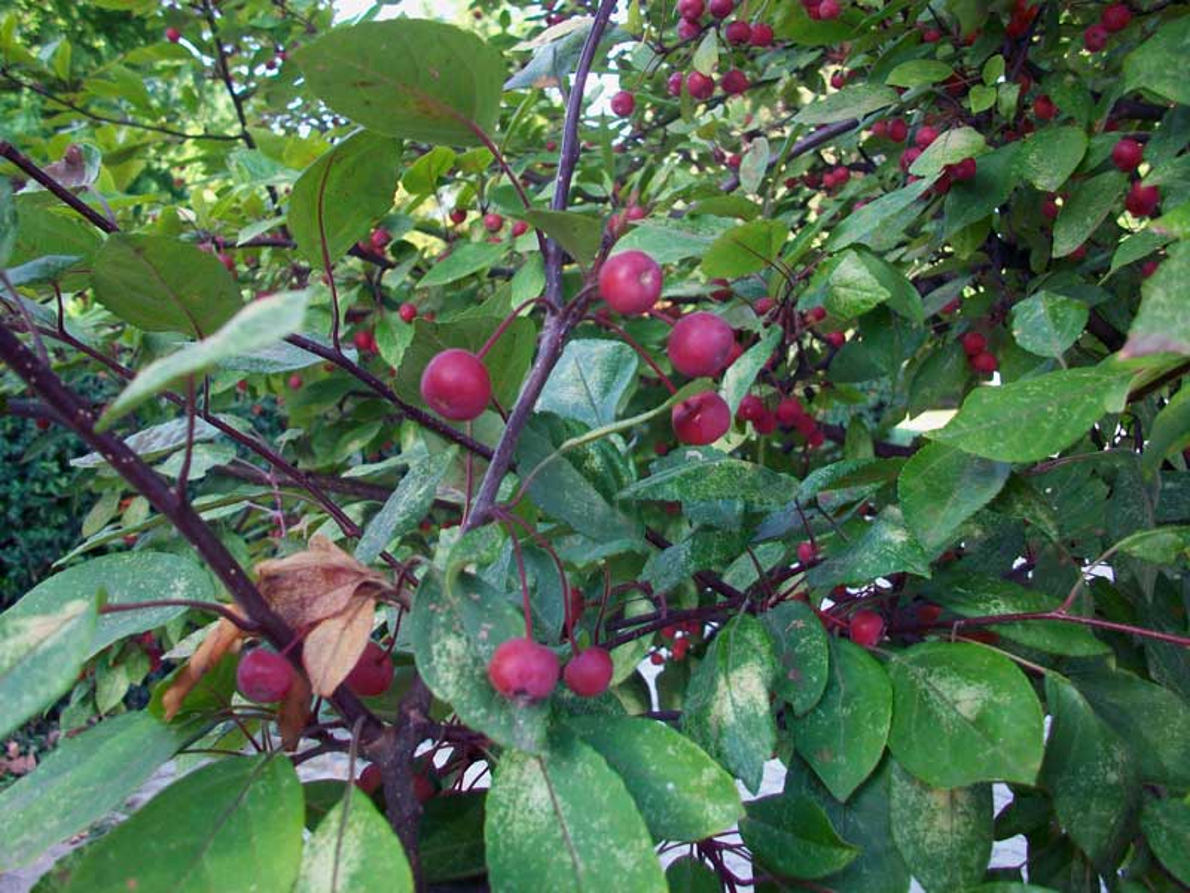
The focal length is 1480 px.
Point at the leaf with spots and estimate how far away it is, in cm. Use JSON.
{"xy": [408, 79], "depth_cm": 31.6}
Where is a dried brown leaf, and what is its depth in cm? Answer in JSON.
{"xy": [316, 584], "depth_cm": 29.9}
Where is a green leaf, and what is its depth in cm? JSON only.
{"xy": [214, 350], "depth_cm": 22.0}
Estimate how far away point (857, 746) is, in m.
0.329
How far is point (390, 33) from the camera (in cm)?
30.6
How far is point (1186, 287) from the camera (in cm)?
26.1
